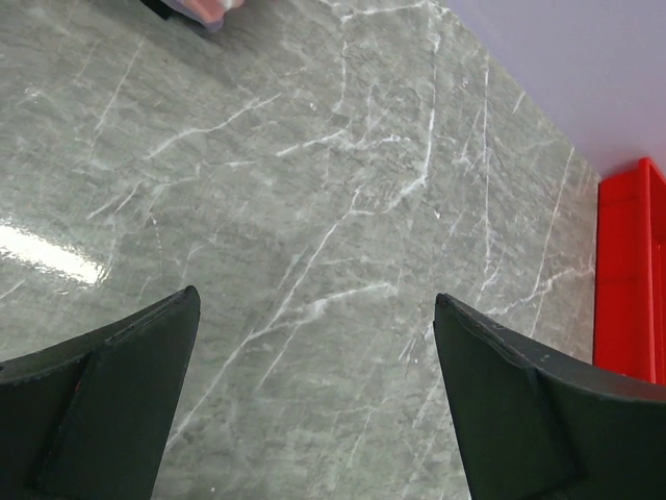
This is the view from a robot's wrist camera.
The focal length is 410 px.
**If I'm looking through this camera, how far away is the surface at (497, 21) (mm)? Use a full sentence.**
The image puts the surface at (497, 21) at a depth of 532 mm.

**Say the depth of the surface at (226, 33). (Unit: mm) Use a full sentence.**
In this image, the depth of the surface at (226, 33) is roughly 330 mm.

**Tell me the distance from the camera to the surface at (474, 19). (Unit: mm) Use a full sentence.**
The image puts the surface at (474, 19) at a depth of 536 mm.

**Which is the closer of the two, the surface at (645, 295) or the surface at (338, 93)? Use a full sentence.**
In the comparison between the surface at (645, 295) and the surface at (338, 93), the closer to the camera is the surface at (338, 93).

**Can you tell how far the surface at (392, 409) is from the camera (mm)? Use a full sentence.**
Seen from the camera, the surface at (392, 409) lies at a depth of 364 mm.

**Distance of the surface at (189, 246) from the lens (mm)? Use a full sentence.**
The surface at (189, 246) appears at a camera distance of 285 mm.

